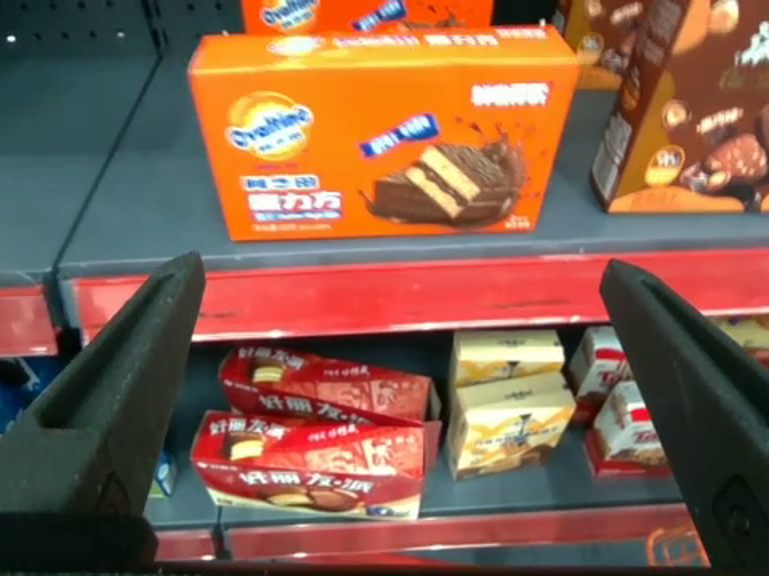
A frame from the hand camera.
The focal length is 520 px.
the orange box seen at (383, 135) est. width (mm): 99
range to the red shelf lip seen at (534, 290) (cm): 29.4
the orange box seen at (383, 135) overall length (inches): 6.6
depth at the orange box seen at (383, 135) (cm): 24.7
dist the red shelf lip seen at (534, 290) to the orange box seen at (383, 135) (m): 0.122
